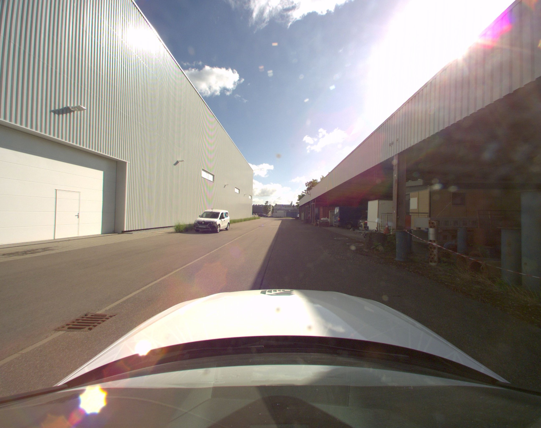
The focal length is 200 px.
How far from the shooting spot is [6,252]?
21.3 ft

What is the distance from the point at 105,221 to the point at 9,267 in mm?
7509

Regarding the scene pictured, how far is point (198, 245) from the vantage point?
986 centimetres

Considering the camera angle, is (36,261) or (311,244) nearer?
(36,261)

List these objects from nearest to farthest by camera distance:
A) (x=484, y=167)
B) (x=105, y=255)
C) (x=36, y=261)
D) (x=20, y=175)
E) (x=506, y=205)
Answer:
(x=36, y=261) → (x=105, y=255) → (x=20, y=175) → (x=506, y=205) → (x=484, y=167)

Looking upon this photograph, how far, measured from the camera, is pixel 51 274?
15.9 ft

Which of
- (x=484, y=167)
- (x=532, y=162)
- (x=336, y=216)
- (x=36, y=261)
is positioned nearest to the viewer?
(x=36, y=261)

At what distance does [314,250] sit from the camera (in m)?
8.41

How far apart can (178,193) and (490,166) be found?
23.5 metres

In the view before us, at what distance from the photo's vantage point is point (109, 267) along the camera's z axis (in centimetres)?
557

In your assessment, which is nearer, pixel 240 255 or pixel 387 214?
pixel 240 255

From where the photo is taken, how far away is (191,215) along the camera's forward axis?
21543 mm

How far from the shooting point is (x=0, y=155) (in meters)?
7.44

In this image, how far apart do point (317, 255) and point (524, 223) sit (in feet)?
16.2

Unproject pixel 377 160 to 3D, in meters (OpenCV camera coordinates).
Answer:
(4.96, -2.47, 9.69)

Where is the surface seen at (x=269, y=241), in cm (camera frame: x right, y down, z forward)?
(-24, 159, 1130)

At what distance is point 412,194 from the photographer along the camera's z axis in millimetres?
10230

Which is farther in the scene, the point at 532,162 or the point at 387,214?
the point at 532,162

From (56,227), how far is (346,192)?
1289 inches

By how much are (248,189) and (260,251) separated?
154ft

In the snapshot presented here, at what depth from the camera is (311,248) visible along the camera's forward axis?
28.9ft

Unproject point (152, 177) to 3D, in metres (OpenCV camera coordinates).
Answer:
(-9.03, -2.60, 14.98)

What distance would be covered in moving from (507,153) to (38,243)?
75.3 feet
